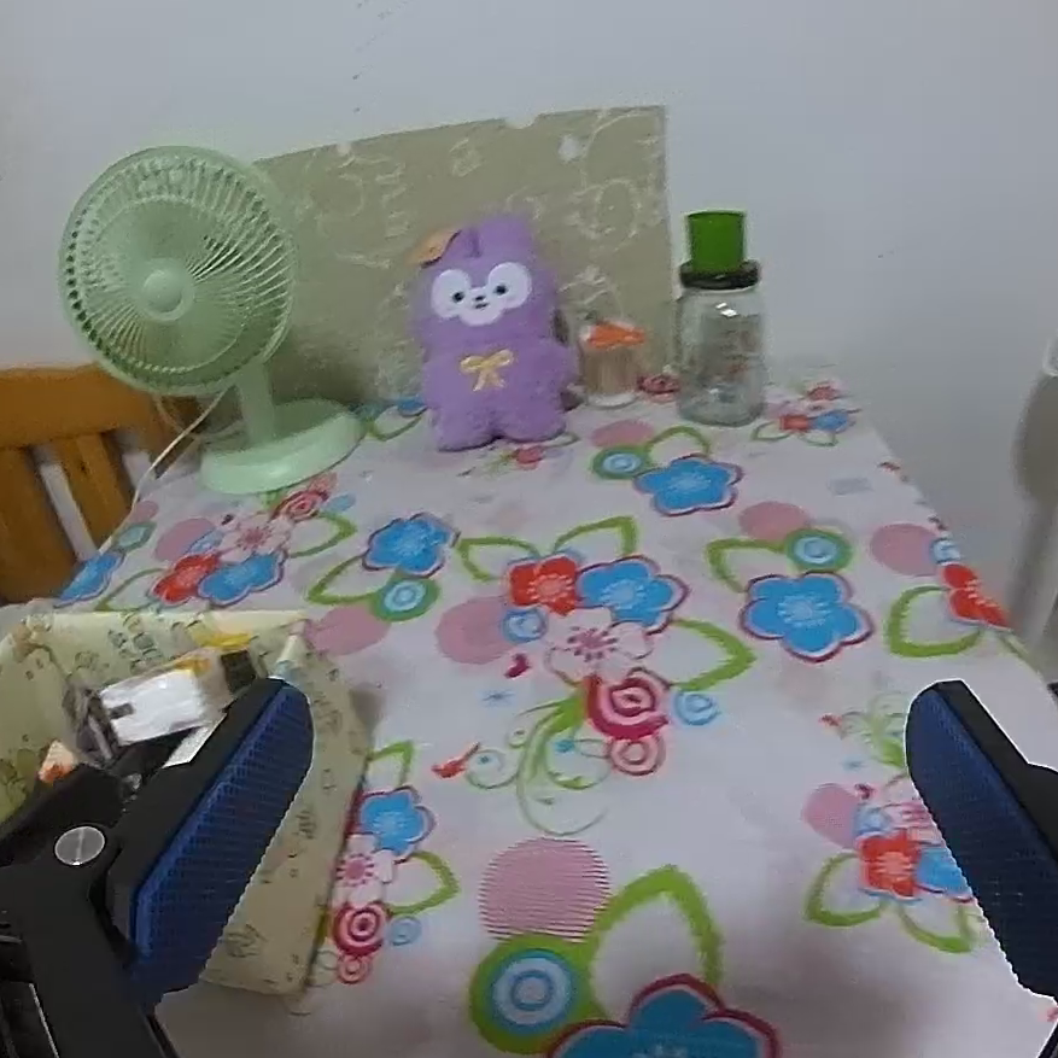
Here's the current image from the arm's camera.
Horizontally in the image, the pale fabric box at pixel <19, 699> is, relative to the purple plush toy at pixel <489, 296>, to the left.
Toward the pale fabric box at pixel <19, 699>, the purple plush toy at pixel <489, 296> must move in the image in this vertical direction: down.
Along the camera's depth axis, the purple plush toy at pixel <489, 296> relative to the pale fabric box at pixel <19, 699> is farther.
